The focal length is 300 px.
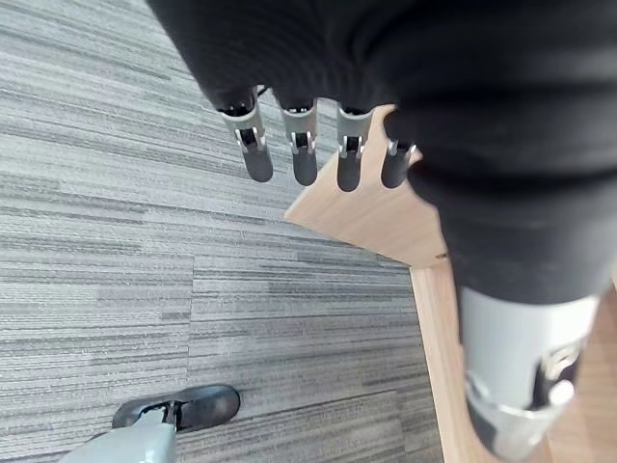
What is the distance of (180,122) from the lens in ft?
2.055

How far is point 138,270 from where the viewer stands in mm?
511

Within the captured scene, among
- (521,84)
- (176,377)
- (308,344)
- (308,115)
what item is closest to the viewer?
(521,84)

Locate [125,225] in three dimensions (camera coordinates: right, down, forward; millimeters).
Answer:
(-328, -42, 524)

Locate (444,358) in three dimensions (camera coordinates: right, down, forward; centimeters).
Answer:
(29.3, 24.7, 69.0)

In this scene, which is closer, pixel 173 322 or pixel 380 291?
pixel 173 322

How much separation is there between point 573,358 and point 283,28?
0.310 feet

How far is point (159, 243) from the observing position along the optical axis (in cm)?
53.8

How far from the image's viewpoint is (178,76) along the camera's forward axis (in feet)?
2.153

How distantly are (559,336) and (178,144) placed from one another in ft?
2.223

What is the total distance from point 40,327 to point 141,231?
7.76 inches

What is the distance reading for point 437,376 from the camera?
0.698 meters

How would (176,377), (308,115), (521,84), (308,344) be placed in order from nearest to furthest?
(521,84) → (308,115) → (176,377) → (308,344)

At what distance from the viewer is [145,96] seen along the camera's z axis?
23.99 inches

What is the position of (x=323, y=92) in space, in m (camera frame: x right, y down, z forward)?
(0.002, -0.043, 0.083)

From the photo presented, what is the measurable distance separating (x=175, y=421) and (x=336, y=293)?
367 millimetres

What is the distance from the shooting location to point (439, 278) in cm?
72.5

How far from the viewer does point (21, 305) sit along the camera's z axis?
0.436 metres

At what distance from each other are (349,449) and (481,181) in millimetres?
651

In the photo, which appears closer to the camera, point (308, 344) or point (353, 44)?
point (353, 44)

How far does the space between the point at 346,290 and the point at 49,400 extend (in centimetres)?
52.2

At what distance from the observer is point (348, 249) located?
710 millimetres
